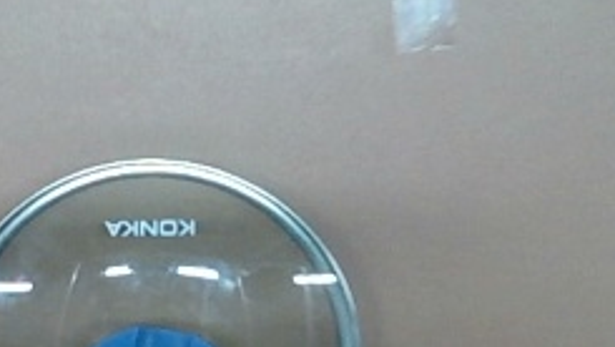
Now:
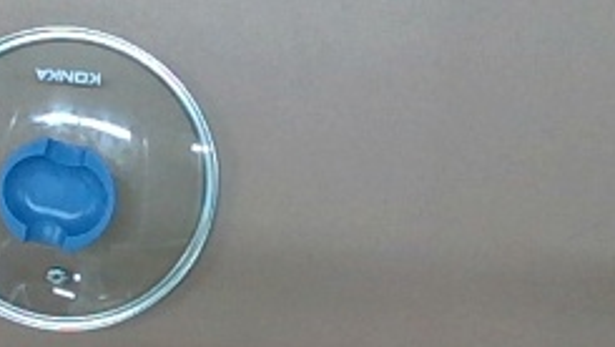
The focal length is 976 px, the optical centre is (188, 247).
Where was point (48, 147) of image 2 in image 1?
[139, 337]
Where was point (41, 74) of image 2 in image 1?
[113, 227]
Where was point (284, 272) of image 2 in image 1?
out of view
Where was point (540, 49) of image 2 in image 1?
out of view
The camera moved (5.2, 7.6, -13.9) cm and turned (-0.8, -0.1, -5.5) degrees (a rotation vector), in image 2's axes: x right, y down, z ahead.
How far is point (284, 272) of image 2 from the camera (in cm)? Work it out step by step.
Same point in image 1: out of view, so can't triangulate
Estimated depth ≈ 56.5 cm
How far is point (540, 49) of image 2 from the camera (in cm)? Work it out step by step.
Same point in image 1: out of view, so can't triangulate
Estimated depth ≈ 53.7 cm
